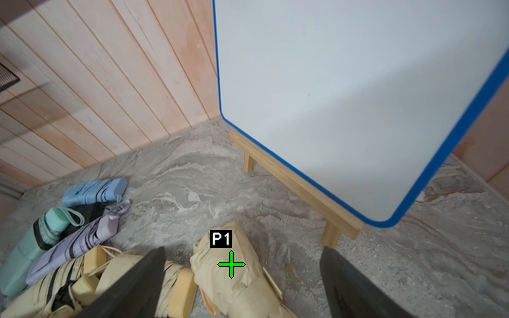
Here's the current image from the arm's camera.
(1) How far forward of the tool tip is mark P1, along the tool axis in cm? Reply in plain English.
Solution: The along-axis distance from the fingertips to mark P1 works out to 7.7 centimetres.
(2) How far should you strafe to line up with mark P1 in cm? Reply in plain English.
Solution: Seen from the wrist camera, mark P1 is offset from the fingertips by 1.7 centimetres left.
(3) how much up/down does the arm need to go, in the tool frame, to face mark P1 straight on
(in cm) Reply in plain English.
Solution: Relative to where the jaws point in the wrist view, mark P1 is 12.0 centimetres down.
